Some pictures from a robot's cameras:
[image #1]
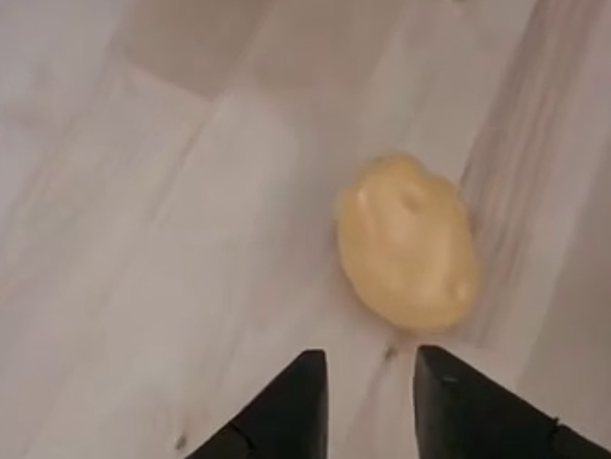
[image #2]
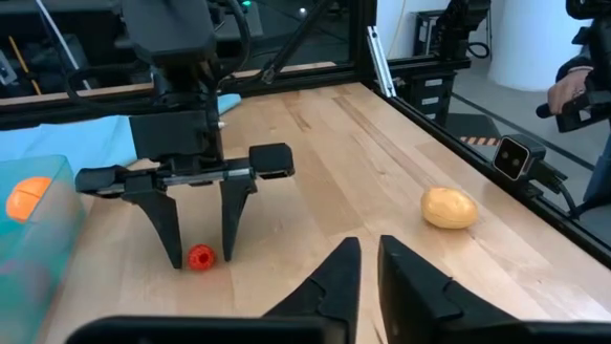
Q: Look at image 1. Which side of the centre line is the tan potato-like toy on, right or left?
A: Right
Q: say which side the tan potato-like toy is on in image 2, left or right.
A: Right
